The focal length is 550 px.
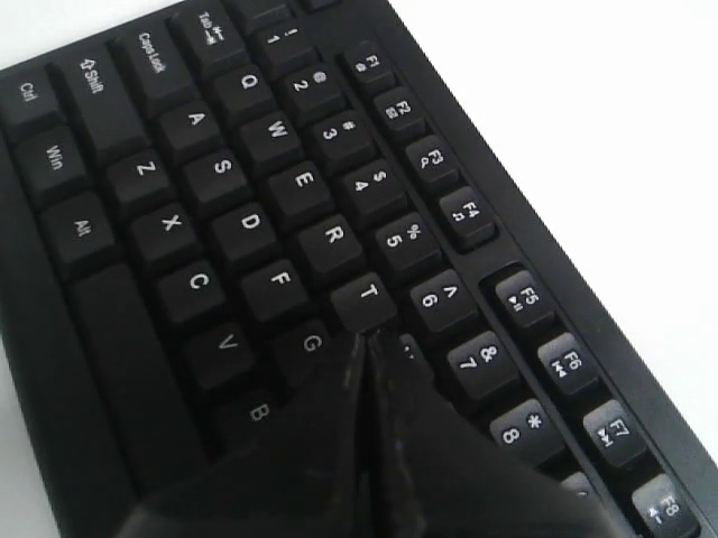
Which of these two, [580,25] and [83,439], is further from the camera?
[580,25]

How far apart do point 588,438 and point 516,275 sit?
0.043 meters

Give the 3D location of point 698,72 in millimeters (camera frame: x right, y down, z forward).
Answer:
(121, -62, 199)

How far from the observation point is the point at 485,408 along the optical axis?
0.137 metres

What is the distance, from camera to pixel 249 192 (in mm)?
155

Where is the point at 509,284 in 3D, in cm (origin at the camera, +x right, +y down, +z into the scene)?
(4.0, 1.0, 14.7)

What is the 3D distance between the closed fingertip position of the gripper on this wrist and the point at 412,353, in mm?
24

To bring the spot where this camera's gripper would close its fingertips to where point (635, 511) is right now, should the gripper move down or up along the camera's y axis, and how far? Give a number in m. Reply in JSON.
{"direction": "down", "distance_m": 0.027}

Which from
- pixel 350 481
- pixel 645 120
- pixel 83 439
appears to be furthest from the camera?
pixel 645 120

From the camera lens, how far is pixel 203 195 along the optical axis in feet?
0.503

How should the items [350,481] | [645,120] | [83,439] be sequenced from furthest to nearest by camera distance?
[645,120] > [83,439] > [350,481]

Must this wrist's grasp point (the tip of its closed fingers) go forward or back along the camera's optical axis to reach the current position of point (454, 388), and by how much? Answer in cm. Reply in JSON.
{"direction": "forward", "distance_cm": 1.8}

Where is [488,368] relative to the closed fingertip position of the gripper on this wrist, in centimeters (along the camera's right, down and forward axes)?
(3.1, -0.3, 1.9)

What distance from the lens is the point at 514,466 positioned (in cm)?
6.7

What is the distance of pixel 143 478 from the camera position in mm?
129

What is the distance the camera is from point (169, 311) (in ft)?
0.466

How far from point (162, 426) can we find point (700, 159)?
0.605 ft

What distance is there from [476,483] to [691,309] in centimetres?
13.8

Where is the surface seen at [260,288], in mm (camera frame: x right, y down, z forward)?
(-26, 11, 145)

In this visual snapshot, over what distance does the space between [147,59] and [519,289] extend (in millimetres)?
128

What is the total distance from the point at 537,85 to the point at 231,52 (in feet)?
0.346

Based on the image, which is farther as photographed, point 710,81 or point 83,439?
point 710,81

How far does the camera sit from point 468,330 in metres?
0.144

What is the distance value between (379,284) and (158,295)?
57mm

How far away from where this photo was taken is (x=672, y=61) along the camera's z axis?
201mm

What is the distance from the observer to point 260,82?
0.167 m
